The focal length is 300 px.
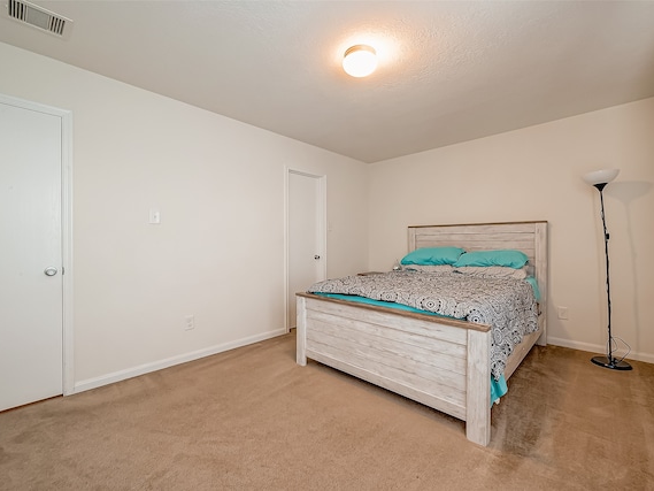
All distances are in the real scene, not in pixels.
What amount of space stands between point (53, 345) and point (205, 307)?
107cm

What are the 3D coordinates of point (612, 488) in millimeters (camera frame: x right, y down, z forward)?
(1234, 1050, 1288)

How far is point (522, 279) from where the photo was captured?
2.74 metres

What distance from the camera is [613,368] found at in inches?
97.5

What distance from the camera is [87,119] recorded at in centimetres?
220

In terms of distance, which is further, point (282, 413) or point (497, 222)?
point (497, 222)

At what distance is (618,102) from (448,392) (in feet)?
9.87

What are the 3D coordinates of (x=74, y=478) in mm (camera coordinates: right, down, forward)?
(-1161, 1071, 1371)

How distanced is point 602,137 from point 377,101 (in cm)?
217

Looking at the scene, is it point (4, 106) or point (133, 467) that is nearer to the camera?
point (133, 467)

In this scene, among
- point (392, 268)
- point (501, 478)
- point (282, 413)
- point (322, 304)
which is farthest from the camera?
point (392, 268)

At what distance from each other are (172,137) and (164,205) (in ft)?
1.99

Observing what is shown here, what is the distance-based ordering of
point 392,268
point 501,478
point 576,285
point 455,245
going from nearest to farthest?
point 501,478 < point 576,285 < point 455,245 < point 392,268

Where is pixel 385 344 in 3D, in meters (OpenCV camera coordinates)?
(0.40, 0.67, 2.03)

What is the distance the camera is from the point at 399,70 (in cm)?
215

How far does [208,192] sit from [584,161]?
3.65m

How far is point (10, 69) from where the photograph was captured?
1921mm

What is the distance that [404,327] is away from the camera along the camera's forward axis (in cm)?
192

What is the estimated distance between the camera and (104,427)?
175 centimetres

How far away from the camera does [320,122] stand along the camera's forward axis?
3102 mm

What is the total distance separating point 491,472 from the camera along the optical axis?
1.39 m

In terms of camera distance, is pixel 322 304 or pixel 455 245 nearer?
pixel 322 304

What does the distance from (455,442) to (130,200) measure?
2788 millimetres
